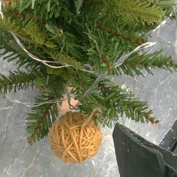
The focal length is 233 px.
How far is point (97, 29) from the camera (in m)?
0.191
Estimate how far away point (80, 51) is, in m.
0.199
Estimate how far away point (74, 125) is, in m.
0.223
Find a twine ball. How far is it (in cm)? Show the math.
Location: (75, 137)
Opposite edges: (49, 139), (101, 135)
Apparent size = sqrt((101 - 49)**2 + (139 - 135)**2) = 52 px
Actual size ~ 5.2 cm
Depth = focal length * actual size / apparent size = 233 * 5.2 / 52 = 23.3 cm
